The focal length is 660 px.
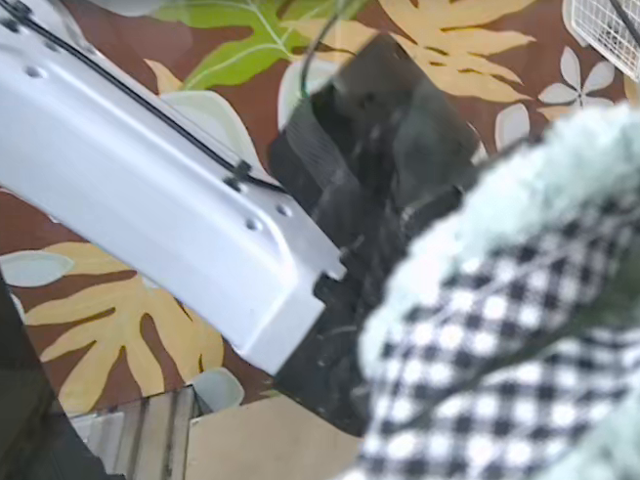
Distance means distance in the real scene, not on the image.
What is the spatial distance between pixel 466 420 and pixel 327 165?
8.24 inches

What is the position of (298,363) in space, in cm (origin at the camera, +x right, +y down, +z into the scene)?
(-0.5, 4.9, 29.8)

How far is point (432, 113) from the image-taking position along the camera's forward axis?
25.7 centimetres

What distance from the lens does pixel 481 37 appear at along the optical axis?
2.215 ft

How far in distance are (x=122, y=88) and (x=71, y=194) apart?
0.146ft

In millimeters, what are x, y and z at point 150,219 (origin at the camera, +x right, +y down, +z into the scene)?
(-61, -7, 302)

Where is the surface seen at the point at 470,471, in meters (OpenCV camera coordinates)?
(0.014, 0.021, 0.062)

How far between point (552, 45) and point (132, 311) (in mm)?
504

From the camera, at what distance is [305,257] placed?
287 mm

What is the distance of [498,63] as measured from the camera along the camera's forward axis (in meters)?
0.688

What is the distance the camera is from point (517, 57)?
0.688 m

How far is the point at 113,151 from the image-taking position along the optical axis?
0.971ft

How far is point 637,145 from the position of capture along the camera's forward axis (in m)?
0.060

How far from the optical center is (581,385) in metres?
0.061

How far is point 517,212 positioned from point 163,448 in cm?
70.8

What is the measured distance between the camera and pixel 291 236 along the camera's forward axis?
0.291 metres
